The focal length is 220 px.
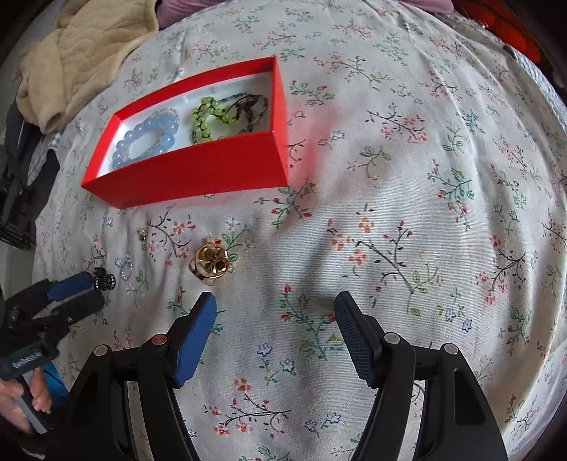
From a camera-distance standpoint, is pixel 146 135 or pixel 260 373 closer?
pixel 260 373

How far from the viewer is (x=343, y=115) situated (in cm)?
15.6

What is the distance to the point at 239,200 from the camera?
0.504 ft

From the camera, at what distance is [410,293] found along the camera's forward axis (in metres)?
0.11

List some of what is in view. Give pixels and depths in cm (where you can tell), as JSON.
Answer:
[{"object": "red box", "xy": [198, 177], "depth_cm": 13.7}, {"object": "small silver ring", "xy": [127, 271]}, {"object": "small gold earring", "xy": [143, 236], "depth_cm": 16.5}, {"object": "beige blanket", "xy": [78, 57]}, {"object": "green bead bracelet", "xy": [207, 113]}, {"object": "bedspread", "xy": [425, 177], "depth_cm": 12.6}]

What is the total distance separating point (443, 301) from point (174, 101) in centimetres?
26.4

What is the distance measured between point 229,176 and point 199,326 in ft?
0.31

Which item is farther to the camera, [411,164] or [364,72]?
[364,72]

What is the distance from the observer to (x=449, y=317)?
0.10m

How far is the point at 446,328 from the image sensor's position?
0.322 feet

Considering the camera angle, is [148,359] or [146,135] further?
[146,135]

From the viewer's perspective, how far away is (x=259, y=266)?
139mm

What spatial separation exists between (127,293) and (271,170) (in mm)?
160

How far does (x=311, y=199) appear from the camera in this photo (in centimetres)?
14.0

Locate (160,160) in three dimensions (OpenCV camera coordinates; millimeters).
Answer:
(-74, -50, 117)

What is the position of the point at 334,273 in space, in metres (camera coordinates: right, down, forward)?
(0.034, 0.020, 0.127)

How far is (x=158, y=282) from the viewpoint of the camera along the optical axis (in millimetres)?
152

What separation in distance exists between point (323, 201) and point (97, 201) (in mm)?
248
